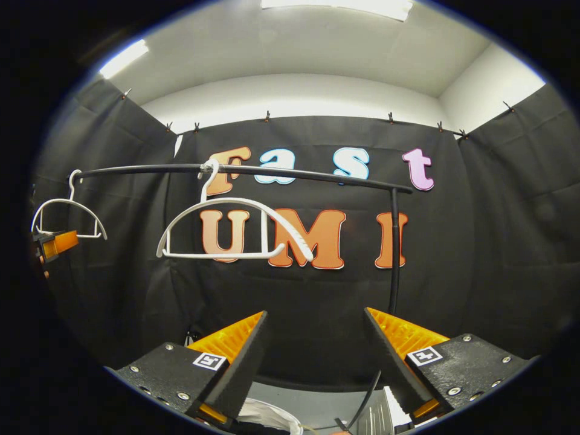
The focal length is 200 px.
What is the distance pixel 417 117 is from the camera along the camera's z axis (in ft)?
4.709

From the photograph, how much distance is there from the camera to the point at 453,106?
128.5cm

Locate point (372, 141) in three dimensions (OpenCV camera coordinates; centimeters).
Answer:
(48.6, -52.8, 100.9)

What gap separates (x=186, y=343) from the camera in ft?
2.907

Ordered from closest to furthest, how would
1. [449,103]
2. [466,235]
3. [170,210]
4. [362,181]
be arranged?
[362,181] → [466,235] → [170,210] → [449,103]

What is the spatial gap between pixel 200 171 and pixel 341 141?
93.7 centimetres

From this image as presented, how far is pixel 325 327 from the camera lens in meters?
0.875

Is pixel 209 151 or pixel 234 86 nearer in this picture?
pixel 209 151

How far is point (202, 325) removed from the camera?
1017 millimetres

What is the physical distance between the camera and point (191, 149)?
122.6 centimetres

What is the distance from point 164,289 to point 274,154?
3.755 feet

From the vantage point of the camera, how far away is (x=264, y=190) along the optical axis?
1042 millimetres

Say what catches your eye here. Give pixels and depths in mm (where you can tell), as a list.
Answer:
- rail (316, 174): 379 mm
- dark cable (368, 396)

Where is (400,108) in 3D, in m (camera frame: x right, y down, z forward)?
(1.120, -1.336, 1.469)

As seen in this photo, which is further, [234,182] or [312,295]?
[234,182]

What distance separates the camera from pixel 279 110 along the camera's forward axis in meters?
1.315

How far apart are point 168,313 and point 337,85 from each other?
2.719 meters

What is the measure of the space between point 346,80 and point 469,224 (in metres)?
2.094
